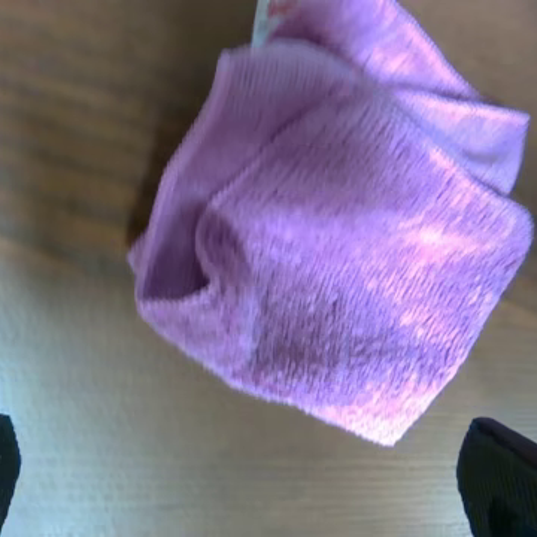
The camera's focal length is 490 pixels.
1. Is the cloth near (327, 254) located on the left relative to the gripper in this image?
No
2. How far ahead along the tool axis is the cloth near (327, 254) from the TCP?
0.102 meters
